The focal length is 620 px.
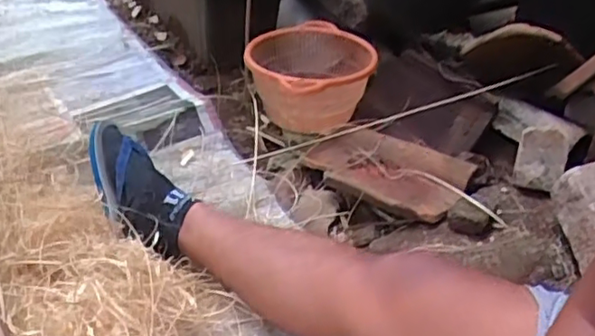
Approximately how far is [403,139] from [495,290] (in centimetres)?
54.7

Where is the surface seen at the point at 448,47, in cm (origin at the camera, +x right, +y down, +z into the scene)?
(27.9, -22.1, 114.9)

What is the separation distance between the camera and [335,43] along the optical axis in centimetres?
131.1

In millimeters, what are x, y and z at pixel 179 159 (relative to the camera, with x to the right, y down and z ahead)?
(-211, -15, 1114)

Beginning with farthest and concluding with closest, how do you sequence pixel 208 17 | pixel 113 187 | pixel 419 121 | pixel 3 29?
pixel 3 29 → pixel 208 17 → pixel 419 121 → pixel 113 187

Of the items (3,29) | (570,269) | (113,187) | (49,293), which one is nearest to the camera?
(49,293)

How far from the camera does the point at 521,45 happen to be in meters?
1.063

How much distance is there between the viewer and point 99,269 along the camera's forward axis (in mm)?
758

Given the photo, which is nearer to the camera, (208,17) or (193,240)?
(193,240)

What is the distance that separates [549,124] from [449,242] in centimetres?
28.6

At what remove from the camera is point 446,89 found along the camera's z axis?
3.653 feet

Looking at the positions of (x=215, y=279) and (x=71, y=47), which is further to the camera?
(x=71, y=47)

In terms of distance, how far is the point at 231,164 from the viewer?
110.3cm

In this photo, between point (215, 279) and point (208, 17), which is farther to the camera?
point (208, 17)

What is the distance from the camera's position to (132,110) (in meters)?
1.201

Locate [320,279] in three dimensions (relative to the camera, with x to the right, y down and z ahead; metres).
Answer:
(0.027, 0.132, 0.738)

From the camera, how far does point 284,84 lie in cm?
107.7

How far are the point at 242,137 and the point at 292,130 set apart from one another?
100 mm

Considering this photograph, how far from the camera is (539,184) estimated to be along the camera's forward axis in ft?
3.299

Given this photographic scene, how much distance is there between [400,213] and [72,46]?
0.841 m

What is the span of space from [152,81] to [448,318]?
0.900 meters

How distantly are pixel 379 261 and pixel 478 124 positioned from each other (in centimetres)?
49.7

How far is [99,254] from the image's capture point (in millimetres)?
777
